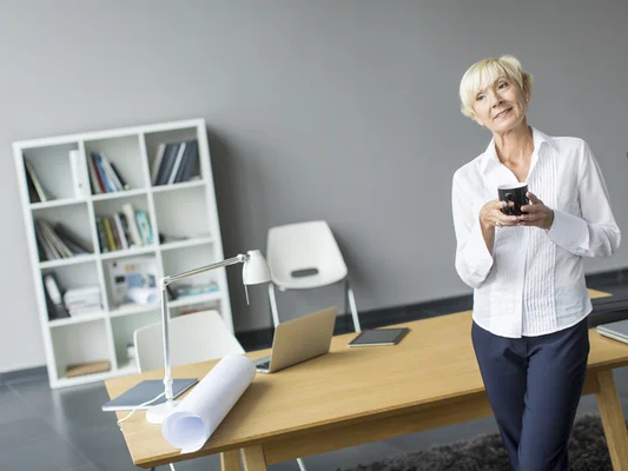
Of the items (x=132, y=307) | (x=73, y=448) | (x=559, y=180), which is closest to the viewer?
(x=559, y=180)

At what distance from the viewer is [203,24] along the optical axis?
5731mm

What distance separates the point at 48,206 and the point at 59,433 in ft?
5.39

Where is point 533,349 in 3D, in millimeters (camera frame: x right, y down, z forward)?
(606, 315, 2210)

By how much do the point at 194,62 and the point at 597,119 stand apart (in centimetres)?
334

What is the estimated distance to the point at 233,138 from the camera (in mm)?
5864

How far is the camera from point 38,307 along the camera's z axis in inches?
222

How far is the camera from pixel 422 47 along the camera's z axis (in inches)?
243

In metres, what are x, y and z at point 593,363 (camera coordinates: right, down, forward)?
(0.86, 0.39, 2.45)

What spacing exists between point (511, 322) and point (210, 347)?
5.07ft

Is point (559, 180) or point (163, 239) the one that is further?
point (163, 239)

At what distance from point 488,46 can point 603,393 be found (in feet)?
13.8

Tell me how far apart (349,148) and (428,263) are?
1105mm

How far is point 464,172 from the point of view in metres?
2.33

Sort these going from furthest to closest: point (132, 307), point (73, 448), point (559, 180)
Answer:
point (132, 307), point (73, 448), point (559, 180)

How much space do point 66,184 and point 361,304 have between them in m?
2.36

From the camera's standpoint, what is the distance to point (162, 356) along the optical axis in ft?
10.6

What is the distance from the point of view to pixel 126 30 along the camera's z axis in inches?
221

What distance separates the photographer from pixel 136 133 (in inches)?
213

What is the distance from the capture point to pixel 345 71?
19.7ft

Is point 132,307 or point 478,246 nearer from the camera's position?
point 478,246

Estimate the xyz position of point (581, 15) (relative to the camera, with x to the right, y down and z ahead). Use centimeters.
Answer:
(218, -179, 650)
